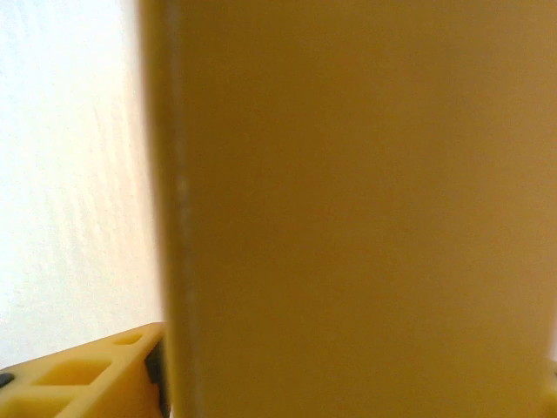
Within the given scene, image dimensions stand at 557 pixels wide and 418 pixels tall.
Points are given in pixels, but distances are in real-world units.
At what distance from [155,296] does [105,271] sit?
0.063 ft

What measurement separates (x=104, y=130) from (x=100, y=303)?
0.059 metres

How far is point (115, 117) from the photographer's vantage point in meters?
0.105

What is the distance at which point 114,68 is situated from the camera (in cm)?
10.2

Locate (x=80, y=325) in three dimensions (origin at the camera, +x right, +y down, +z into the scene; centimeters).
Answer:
(-6.9, 4.0, 11.5)

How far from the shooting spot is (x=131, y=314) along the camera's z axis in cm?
12.1

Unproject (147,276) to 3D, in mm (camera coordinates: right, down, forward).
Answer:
(-47, 24, 120)

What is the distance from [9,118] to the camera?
9.5 cm

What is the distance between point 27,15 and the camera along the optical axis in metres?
0.092

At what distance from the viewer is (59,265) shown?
10.9 cm

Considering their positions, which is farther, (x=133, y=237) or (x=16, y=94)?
(x=133, y=237)

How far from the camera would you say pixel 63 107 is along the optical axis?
0.100 metres

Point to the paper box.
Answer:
(349, 209)

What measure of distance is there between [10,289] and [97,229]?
0.102 ft

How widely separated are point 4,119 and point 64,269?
48 millimetres

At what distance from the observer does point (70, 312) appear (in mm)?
113
